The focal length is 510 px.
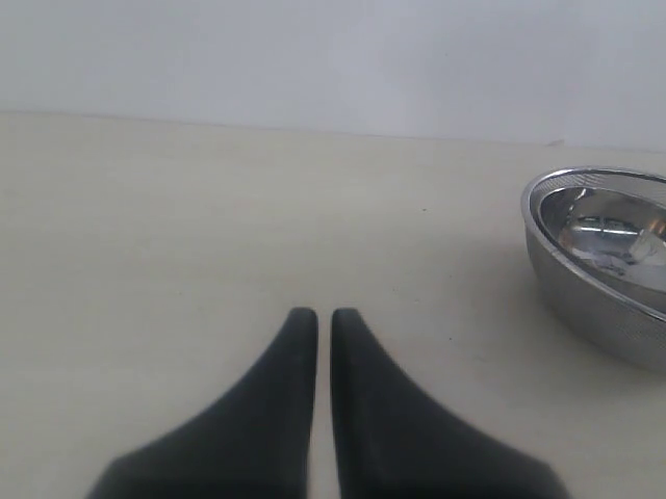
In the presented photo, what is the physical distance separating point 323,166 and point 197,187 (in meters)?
0.146

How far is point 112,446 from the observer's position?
11.02 inches

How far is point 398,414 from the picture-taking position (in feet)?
0.236

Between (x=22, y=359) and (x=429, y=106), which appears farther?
(x=429, y=106)

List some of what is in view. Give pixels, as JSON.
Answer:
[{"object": "mesh bowl", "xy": [604, 301]}]

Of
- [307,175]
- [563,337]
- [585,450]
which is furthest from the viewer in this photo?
[307,175]

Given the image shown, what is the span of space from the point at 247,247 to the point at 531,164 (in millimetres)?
386

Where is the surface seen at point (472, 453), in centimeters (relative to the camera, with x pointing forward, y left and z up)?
(6.1, -1.7, -2.7)

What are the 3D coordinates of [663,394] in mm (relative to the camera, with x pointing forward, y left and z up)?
(347, -223, -113)

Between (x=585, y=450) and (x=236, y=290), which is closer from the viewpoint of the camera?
(x=585, y=450)

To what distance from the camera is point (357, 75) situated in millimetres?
624

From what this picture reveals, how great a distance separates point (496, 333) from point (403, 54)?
366 millimetres

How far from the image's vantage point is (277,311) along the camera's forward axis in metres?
0.380

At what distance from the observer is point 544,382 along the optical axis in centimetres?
34.7

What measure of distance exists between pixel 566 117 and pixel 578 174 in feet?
0.808

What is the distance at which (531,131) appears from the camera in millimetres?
673

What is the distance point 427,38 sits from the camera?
60.0cm

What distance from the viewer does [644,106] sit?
654mm
